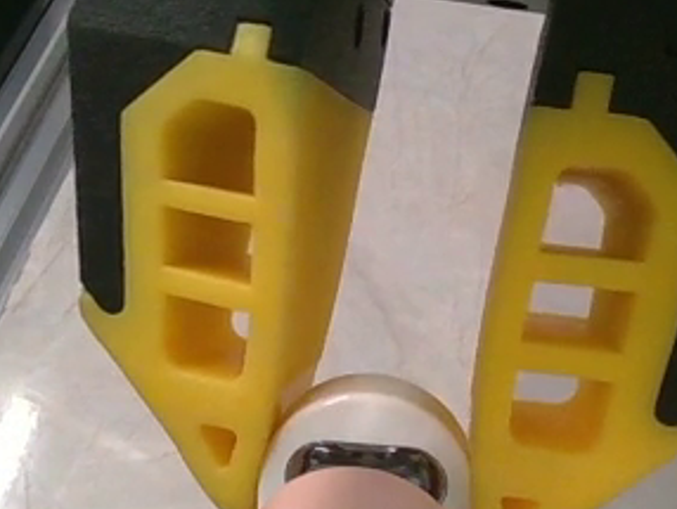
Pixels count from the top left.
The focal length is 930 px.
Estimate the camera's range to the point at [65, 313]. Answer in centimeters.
29.4 cm.
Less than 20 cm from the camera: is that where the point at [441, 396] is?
No.
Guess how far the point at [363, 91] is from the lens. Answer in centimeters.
13.1 cm.
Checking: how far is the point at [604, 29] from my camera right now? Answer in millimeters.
88 mm.
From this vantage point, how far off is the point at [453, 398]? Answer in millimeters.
289 mm.
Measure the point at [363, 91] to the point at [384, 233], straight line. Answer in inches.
7.6 in.
